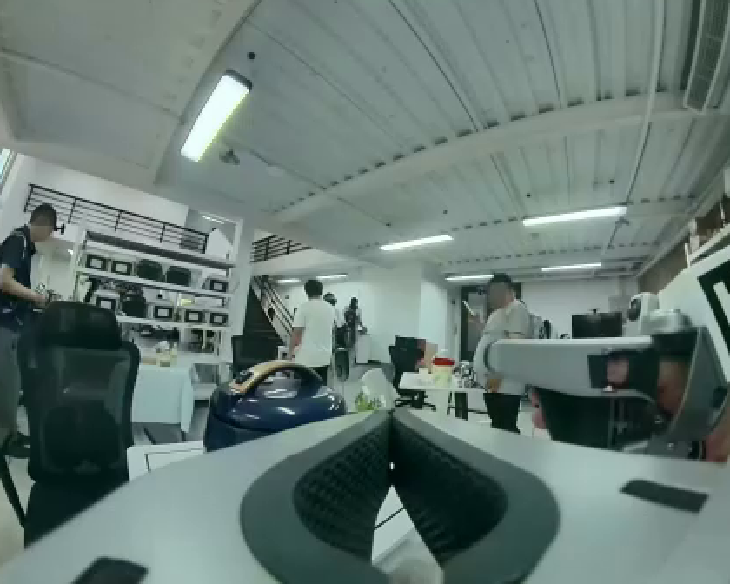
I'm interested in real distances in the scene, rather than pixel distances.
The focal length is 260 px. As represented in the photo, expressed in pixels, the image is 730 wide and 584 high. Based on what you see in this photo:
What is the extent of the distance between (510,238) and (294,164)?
144.90 inches

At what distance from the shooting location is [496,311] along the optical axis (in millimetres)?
1900

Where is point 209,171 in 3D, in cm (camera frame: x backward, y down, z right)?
(-278.3, -143.3, -189.3)

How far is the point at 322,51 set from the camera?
1329mm

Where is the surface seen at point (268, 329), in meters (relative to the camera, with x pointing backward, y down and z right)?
(-6.357, 0.927, -2.399)

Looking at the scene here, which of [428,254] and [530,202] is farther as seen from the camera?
[428,254]

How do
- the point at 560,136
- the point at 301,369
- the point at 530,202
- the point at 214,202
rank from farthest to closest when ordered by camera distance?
the point at 214,202 > the point at 530,202 > the point at 560,136 > the point at 301,369

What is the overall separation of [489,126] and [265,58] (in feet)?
5.93

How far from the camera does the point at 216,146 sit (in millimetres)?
2332

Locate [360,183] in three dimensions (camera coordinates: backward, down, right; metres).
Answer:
(-2.798, -1.212, -0.061)

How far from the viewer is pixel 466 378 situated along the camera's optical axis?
192.1 centimetres

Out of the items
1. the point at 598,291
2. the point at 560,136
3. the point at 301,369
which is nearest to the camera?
the point at 301,369

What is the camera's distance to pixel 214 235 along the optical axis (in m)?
7.58

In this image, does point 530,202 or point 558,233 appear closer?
point 530,202

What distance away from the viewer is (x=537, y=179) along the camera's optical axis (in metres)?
2.43

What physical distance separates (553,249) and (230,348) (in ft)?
19.16

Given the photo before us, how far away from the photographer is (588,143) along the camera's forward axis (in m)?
1.70

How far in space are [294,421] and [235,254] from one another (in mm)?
3658

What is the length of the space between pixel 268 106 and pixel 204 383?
3.37 meters

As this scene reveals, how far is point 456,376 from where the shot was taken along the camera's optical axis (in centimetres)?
206.1

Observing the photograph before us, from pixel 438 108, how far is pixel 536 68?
77.8cm

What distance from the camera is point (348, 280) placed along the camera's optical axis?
19.464ft

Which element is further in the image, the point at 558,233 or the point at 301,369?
the point at 558,233
